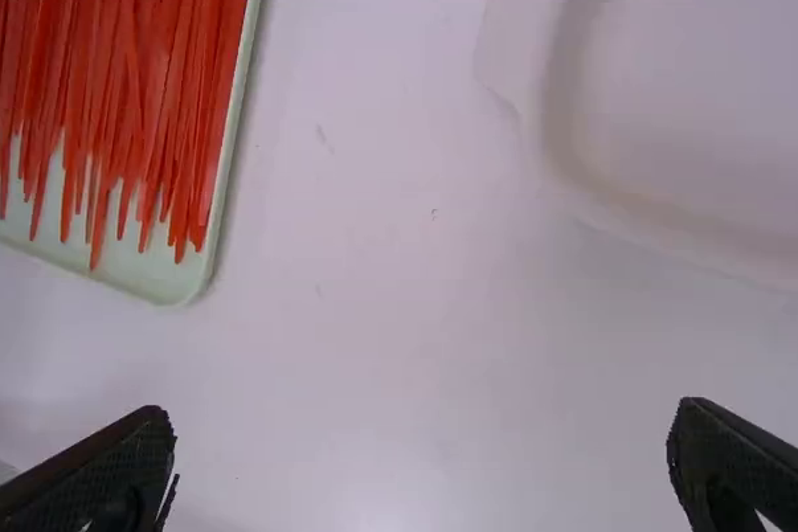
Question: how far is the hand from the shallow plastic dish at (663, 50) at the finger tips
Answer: 209 mm from the fingertips.

